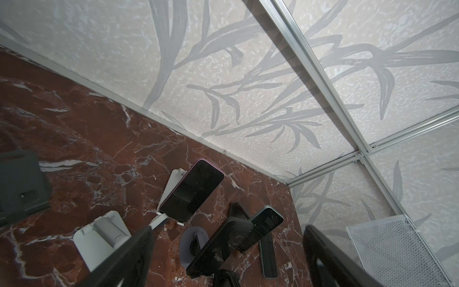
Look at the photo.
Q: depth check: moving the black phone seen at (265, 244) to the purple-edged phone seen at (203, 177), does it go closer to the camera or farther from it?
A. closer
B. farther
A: A.
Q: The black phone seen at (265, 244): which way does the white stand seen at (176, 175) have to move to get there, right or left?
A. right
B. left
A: A.
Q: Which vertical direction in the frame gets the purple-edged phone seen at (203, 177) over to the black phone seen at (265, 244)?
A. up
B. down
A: B.
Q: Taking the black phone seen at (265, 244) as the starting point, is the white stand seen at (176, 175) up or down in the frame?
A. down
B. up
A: B.
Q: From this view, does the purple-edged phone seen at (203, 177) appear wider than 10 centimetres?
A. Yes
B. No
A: B.
